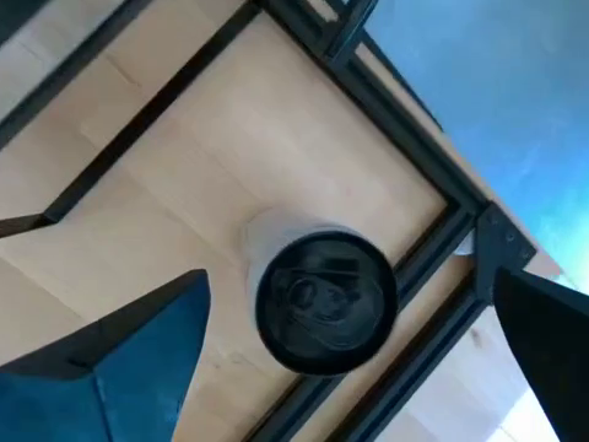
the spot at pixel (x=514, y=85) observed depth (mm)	1180
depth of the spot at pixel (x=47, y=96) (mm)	258
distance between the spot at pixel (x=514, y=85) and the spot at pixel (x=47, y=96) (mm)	1283
